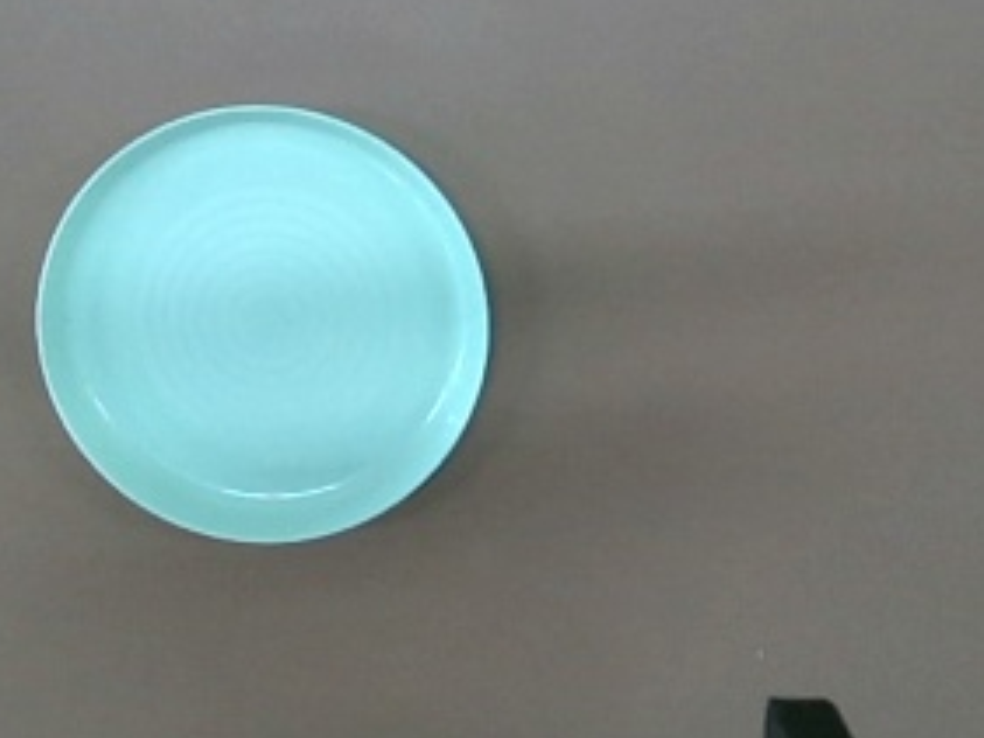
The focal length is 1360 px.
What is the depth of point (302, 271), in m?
0.568
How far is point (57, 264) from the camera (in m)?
0.562
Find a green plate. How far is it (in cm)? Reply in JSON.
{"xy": [257, 292], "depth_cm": 56.9}
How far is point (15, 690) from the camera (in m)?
0.605
